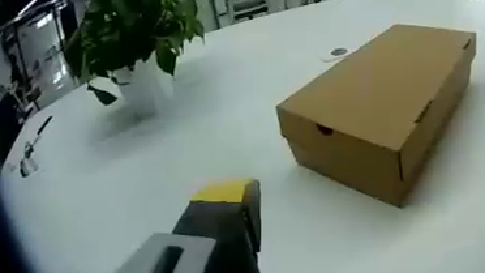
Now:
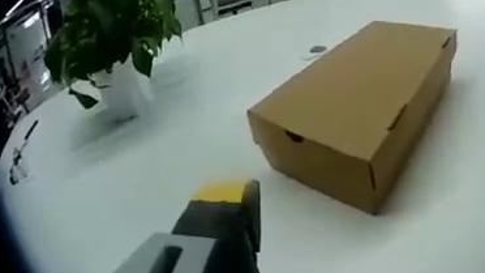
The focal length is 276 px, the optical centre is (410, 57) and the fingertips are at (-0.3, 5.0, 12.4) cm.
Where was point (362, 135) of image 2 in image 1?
[389, 128]
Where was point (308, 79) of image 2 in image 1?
[334, 78]
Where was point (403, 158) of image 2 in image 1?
[427, 154]
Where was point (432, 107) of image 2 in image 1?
[452, 107]
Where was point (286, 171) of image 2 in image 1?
[311, 165]
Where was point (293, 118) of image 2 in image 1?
[322, 112]
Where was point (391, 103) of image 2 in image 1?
[417, 99]
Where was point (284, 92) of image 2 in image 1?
[311, 89]
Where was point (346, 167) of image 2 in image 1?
[373, 159]
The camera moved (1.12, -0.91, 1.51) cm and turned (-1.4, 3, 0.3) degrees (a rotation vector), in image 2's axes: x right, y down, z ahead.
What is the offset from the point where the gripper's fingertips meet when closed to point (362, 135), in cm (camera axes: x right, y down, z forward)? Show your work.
In image 1: (389, 128)
Lens distortion: too large to triangulate
Depth by eye ≈ 23.0 cm
Right of the camera ≈ -4.2 cm
Down from the camera ≈ 6.7 cm
Offset = (right, down, depth) − fingertips = (-4.2, 6.7, 23.0) − (-0.3, 5.0, 12.4) = (-3.9, 1.7, 10.6) cm
Is that point where the fingertips would close? no
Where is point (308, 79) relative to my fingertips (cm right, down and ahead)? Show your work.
In image 1: (334, 78)
Lens distortion: too large to triangulate
Depth by eye ≈ 31.5 cm
Right of the camera ≈ -12.3 cm
Down from the camera ≈ 2.5 cm
Offset = (right, down, depth) − fingertips = (-12.3, 2.5, 31.5) − (-0.3, 5.0, 12.4) = (-12.0, -2.5, 19.1) cm
Is that point where the fingertips would close? no
